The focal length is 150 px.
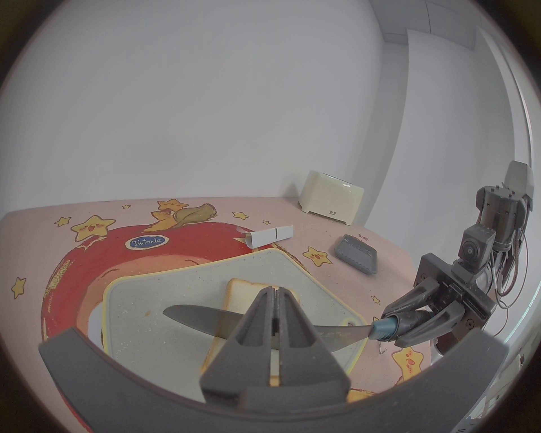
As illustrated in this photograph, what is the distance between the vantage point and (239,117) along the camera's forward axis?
1.187 ft

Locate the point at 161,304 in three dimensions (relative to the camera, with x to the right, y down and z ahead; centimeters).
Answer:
(-10.5, 8.6, 10.8)

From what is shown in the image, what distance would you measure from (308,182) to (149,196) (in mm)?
525

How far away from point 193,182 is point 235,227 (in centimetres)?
18.3

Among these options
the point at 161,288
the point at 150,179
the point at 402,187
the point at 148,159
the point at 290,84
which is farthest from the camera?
the point at 402,187

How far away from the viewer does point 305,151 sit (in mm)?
617

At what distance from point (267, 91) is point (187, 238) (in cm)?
47.2

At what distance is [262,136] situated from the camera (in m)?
0.442

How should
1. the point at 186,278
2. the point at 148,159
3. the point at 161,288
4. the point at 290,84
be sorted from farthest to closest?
the point at 290,84 > the point at 148,159 > the point at 186,278 > the point at 161,288

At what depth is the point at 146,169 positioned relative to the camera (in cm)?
25.9

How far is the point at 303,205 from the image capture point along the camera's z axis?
549 mm

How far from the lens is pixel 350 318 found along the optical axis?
0.490 feet

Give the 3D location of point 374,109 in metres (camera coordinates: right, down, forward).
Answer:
(0.944, -0.964, 0.962)

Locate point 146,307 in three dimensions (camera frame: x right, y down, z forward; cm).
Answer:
(-11.6, 8.7, 9.8)

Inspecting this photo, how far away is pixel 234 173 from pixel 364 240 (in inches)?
18.93

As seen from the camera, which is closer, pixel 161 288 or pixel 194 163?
pixel 161 288

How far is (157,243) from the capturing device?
0.182m

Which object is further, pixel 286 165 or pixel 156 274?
pixel 286 165

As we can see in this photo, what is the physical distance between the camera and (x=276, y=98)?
407 millimetres

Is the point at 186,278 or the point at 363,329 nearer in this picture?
the point at 363,329

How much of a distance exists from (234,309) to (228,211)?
0.852ft

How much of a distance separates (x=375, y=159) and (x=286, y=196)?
995mm

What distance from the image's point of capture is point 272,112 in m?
0.421
